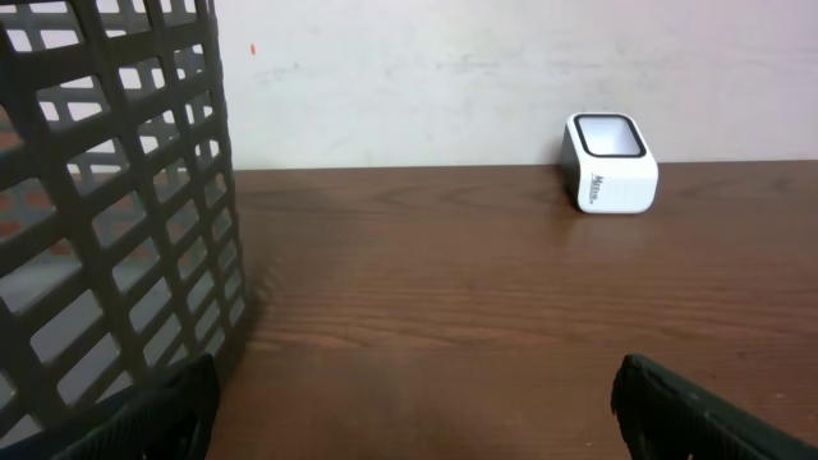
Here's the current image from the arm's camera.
Query: I want to know the distance between the gripper fingertips and the grey slatted basket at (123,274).
Result: Around 15.8 centimetres.
